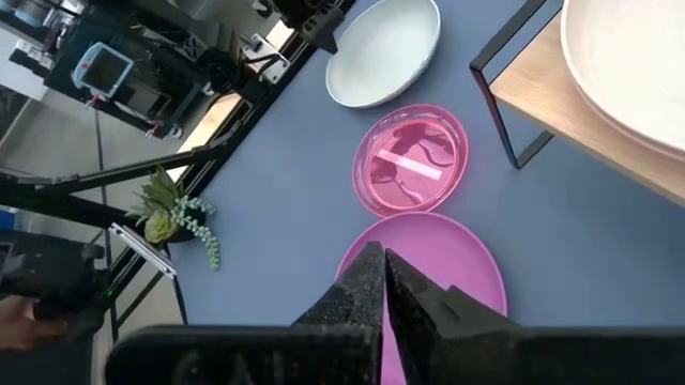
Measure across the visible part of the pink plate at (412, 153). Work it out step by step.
Actual span ≈ 15.3 cm
Edge pixels: (354, 167), (467, 151)
Span in pixels = √((467 - 354)² + (167 - 151)²) = 114 px
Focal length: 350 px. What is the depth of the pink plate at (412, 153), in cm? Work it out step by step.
Distance from the camera = focal length · actual span / span in pixels = 350 · 15.3 / 114 = 47.0 cm
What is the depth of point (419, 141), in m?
0.448
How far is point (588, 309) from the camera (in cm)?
29.4
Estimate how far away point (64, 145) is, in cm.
387.5
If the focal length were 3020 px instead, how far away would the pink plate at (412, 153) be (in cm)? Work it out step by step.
Distance from the camera = focal length · actual span / span in pixels = 3020 · 15.3 / 114 = 405.3 cm
